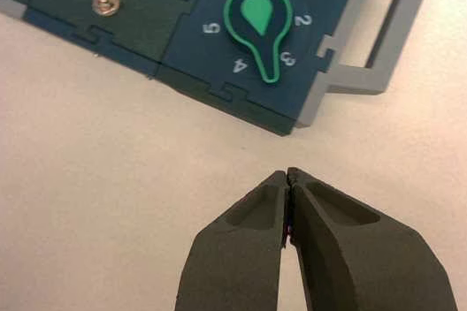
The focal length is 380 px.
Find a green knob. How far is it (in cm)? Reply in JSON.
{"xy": [259, 25], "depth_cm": 22.9}
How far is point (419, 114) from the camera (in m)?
0.329
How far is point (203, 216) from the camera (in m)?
0.326
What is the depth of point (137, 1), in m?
0.249
